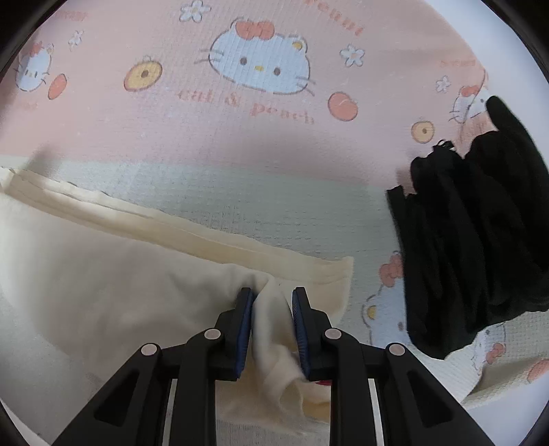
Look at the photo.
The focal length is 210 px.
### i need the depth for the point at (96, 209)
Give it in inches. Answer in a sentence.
The camera is separated from the point at (96, 209) by 6.0in.

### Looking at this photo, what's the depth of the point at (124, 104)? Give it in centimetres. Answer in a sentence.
In camera coordinates, the point at (124, 104) has a depth of 21.4cm.

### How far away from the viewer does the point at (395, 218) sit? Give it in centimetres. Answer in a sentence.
Measured from the camera, the point at (395, 218) is 25.8cm away.

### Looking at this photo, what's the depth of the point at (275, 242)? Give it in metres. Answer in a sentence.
In this image, the depth of the point at (275, 242) is roughly 0.196m.

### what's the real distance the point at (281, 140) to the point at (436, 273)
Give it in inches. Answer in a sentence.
As the crow flies, the point at (281, 140) to the point at (436, 273) is 10.1in.

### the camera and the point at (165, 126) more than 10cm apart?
Yes.

